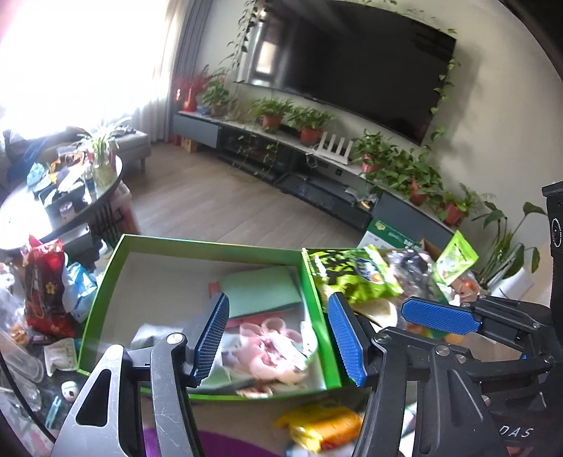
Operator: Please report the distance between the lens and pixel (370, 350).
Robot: The camera is 7 cm from pixel (370, 350).
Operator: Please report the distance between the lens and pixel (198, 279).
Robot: The camera is 28 cm from pixel (198, 279).
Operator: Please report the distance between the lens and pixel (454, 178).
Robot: The camera is 110 cm from pixel (454, 178).
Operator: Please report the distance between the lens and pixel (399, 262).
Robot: The camera is 28 cm from pixel (399, 262).
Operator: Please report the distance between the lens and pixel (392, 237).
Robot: The camera is 111 cm from pixel (392, 237).
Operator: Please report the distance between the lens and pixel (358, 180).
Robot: The camera is 150 cm from pixel (358, 180).
